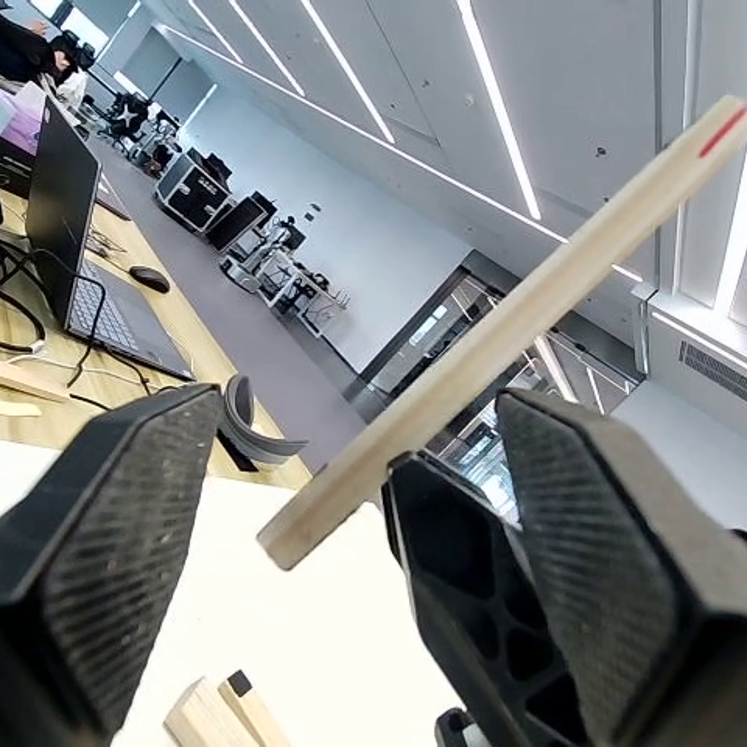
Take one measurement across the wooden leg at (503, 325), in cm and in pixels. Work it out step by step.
Real span ≈ 1.2 cm
Edges: (492, 313), (525, 348)
Span in pixels = √((525 − 492)² + (348 − 313)²) = 48 px
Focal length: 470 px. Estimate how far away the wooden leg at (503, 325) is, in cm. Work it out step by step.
Distance from the camera = focal length × real span ÷ span in pixels = 470 × 1.2 ÷ 48 = 11.8 cm
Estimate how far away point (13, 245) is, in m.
0.774
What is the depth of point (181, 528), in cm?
8.5
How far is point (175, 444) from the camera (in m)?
0.080
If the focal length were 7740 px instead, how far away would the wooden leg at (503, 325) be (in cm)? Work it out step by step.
Distance from the camera = focal length × real span ÷ span in pixels = 7740 × 1.2 ÷ 48 = 193.5 cm
